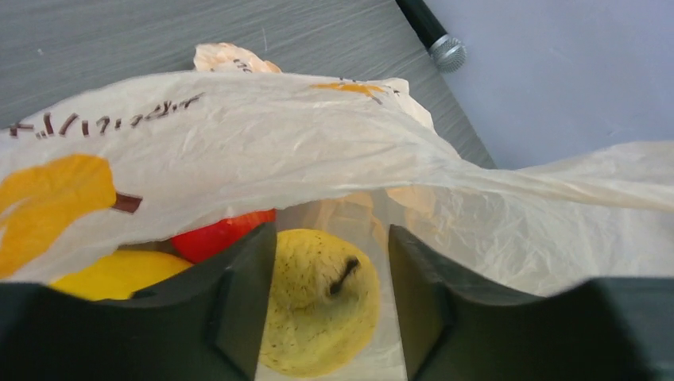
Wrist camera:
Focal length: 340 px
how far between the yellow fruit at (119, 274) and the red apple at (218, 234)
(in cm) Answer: about 6.3 centimetres
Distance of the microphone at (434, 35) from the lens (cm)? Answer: about 50.2 centimetres
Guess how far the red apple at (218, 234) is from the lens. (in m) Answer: about 0.225 metres
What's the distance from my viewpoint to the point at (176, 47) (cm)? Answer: about 31.4 centimetres
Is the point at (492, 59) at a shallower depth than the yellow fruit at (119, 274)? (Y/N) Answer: N
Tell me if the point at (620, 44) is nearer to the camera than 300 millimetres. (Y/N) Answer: N
